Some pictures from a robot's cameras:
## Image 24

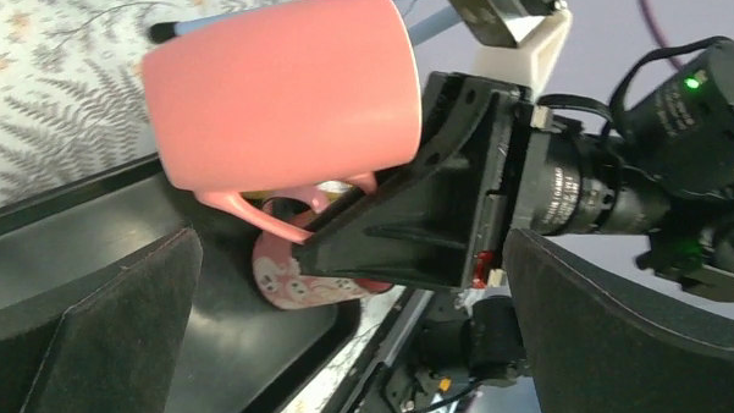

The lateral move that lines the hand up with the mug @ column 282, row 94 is 28 millimeters left.
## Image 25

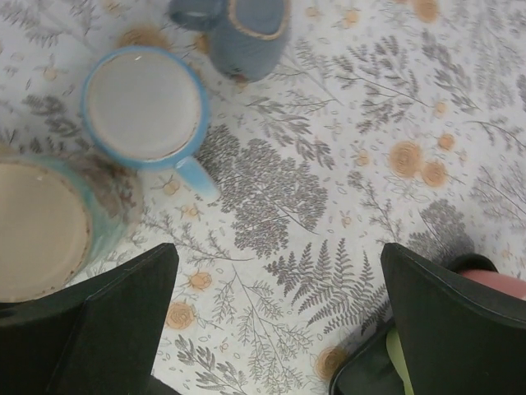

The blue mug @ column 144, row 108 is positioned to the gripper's left.
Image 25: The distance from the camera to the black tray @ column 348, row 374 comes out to 394 millimeters.
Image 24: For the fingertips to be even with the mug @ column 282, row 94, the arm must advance 65 millimeters.
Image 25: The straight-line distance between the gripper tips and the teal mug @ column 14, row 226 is 135 millimeters.
